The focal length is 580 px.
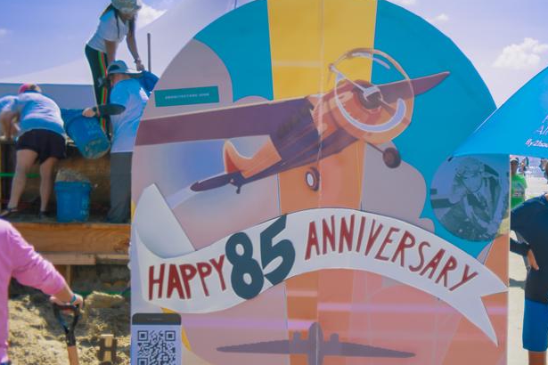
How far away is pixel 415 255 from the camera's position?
2.27m

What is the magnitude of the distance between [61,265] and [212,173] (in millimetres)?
4181

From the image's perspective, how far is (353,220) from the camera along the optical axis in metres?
2.31

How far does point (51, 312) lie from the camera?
18.8 ft

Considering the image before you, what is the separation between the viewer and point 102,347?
271cm

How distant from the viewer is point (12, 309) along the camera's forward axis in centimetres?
552

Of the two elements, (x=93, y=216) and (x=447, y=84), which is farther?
(x=93, y=216)

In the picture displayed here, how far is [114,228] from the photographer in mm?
5935

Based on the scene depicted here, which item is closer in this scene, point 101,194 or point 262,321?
point 262,321

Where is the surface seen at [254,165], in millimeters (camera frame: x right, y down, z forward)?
(-71, -68, 2376)

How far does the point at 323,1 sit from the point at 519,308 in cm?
621

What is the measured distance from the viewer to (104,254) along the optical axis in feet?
19.6

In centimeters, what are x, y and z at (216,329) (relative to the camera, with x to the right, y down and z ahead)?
(-23, 60, 240)

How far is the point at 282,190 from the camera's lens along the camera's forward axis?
7.76 feet

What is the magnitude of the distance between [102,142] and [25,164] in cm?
80

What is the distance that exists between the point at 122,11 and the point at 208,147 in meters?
4.97

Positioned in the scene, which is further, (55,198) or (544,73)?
(55,198)

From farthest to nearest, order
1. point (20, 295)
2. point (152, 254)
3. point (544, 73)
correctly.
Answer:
point (20, 295) > point (152, 254) > point (544, 73)

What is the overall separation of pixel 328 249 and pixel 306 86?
2.17 ft

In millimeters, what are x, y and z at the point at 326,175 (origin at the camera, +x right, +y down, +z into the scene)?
(216, -27, 2339)

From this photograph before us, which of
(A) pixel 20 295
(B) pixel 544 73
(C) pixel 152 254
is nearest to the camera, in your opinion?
(B) pixel 544 73

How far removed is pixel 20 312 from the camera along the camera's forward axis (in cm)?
550

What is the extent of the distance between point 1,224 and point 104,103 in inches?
151
